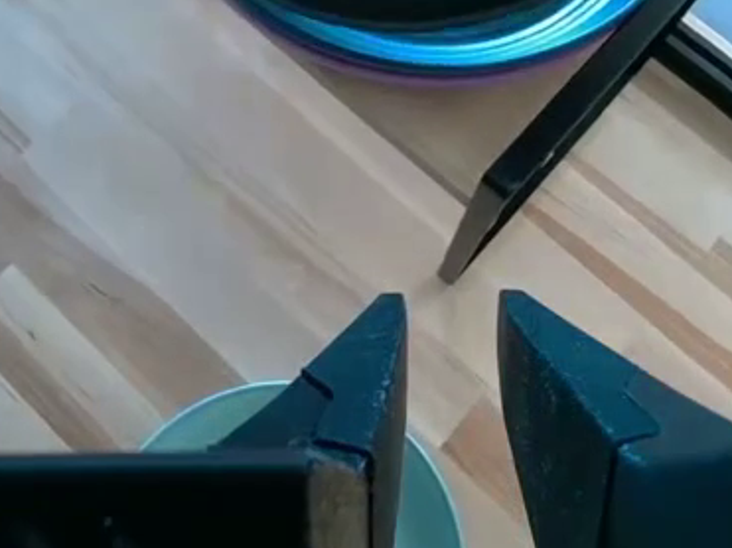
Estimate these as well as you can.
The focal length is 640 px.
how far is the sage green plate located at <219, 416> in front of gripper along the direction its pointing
7.1in

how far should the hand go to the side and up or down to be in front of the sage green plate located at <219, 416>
4.0in to the left and 6.5in down

